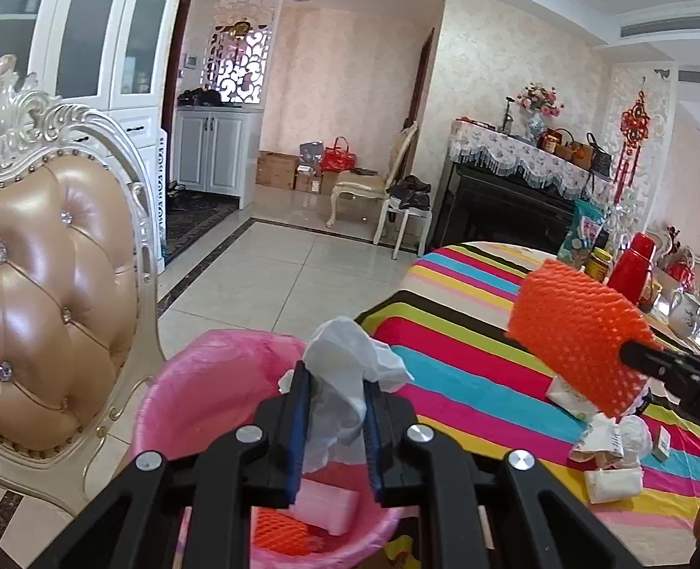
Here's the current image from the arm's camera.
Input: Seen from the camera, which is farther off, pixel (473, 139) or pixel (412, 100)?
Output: pixel (412, 100)
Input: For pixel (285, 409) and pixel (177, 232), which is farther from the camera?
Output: pixel (177, 232)
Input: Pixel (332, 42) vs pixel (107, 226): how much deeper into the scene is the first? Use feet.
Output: 9.6 ft
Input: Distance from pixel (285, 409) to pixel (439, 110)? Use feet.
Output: 9.7 ft
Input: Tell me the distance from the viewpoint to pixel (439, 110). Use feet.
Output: 8.1 ft
